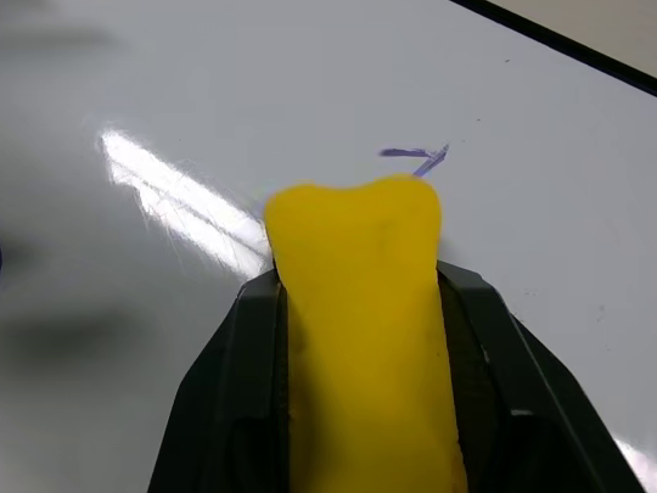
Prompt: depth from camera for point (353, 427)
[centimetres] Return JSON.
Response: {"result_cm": 7.9}

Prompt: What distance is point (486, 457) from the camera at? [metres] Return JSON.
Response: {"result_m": 0.068}

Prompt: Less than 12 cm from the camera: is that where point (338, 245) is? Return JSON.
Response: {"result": true}

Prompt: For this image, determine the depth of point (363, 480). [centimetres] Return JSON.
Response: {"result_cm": 7.5}

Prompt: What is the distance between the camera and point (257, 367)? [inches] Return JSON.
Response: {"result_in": 2.6}

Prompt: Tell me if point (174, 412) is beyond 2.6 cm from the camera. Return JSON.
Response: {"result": true}

